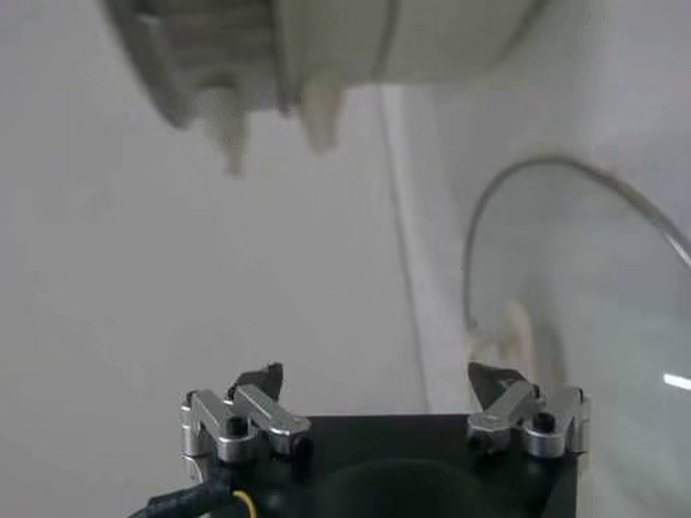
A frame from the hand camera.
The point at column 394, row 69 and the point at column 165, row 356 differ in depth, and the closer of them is the point at column 394, row 69.
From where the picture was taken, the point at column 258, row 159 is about 60.6 cm away.
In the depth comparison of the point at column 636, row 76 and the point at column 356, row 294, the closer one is the point at column 636, row 76.
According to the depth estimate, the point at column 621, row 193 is 22.7 cm from the camera.
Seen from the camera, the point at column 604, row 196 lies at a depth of 23.8 cm.
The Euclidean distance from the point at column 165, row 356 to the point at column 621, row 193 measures 56.2 cm.
